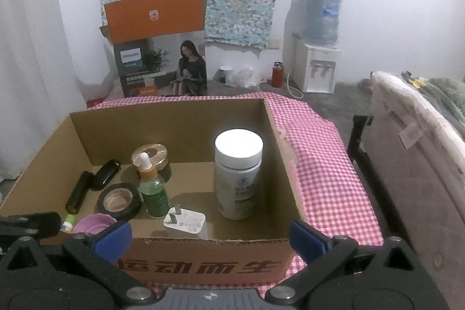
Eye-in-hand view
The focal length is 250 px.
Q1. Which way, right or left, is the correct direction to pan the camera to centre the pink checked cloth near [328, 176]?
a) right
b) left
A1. a) right

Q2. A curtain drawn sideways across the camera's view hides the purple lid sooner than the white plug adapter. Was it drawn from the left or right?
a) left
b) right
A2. a) left

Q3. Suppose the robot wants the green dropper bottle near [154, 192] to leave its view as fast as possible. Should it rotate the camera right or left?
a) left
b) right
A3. b) right

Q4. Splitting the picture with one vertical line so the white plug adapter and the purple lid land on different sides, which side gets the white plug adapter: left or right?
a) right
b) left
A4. a) right

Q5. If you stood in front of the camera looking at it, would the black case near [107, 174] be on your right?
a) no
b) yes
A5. b) yes

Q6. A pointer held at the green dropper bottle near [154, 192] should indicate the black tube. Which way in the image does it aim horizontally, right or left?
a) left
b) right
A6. a) left

